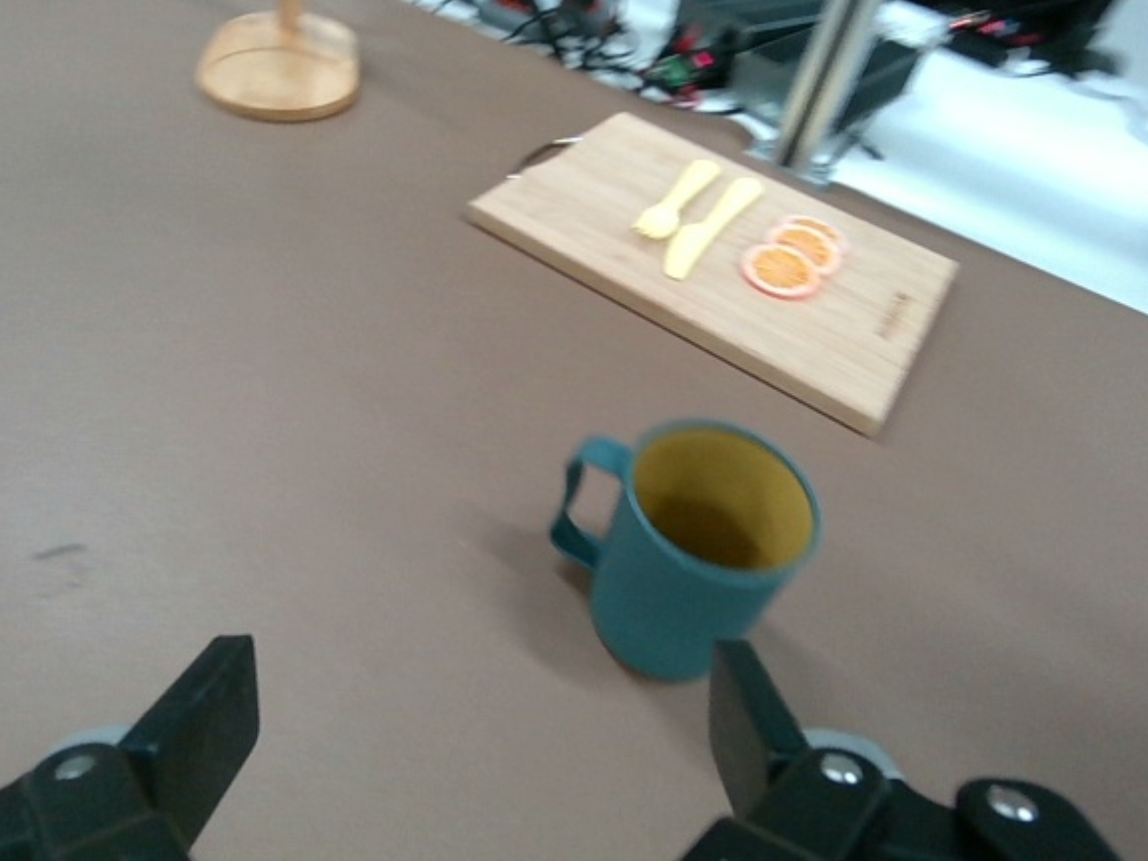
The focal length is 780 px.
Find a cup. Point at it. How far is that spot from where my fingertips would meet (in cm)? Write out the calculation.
Where the fingertips would meet: pixel (482, 683), depth: about 16.4 cm
Cup: pixel (713, 526), depth: about 36.9 cm
Ahead = object depth - fingertip depth = 36.9 - 16.4 = 20.5 cm
Right of the fingertips: about 9.7 cm
Down from the fingertips: about 0.3 cm
Straight-line distance = sqrt(ahead^2 + right^2 + down^2) = sqrt(20.5^2 + 9.7^2 + 0.3^2) = 22.7 cm
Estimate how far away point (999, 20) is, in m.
1.164
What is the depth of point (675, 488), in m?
0.363
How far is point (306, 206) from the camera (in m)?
0.583
